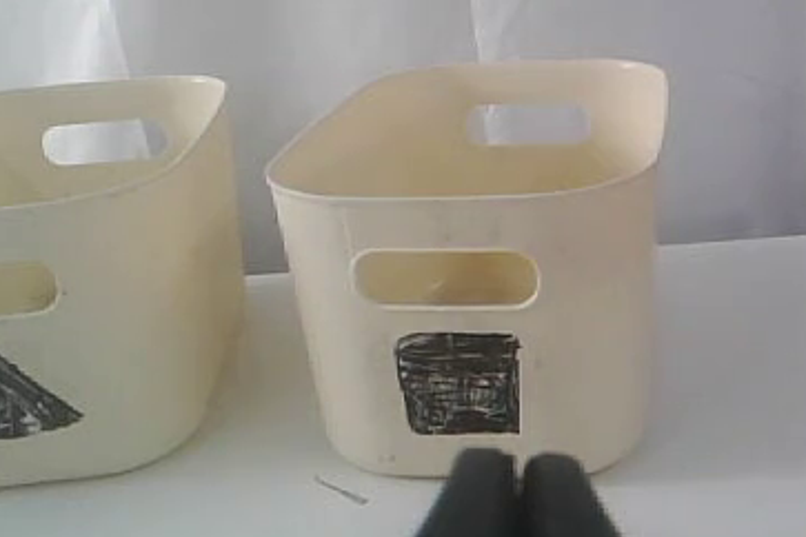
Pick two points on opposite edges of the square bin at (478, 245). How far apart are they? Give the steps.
Real size ~ 16.5 cm
Opposite edges: (291, 268), (653, 268)
Size in the image = 653 - 291 = 362 px
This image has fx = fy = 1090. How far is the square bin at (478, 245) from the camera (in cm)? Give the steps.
Distance = focal length * real size / size in the image = 1090 * 16.5 / 362 = 49.7 cm
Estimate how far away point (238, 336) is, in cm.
68.9
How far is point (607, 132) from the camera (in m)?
0.67
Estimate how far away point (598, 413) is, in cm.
51.5
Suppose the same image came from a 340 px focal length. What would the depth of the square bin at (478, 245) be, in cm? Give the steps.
Distance = focal length * real size / size in the image = 340 * 16.5 / 362 = 15.5 cm
